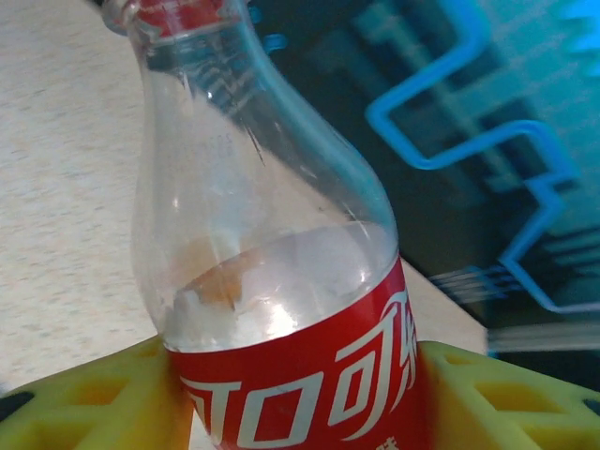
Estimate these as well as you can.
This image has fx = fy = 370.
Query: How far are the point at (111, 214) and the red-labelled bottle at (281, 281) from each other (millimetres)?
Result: I get 331 mm.
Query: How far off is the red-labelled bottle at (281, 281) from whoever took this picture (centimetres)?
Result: About 7.1 cm.
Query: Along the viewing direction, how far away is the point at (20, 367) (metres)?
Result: That's 0.272 m.
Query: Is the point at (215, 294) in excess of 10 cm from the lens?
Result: No.
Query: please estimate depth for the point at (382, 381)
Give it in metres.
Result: 0.072 m or so.
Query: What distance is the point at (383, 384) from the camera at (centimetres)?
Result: Depth: 7.2 cm.
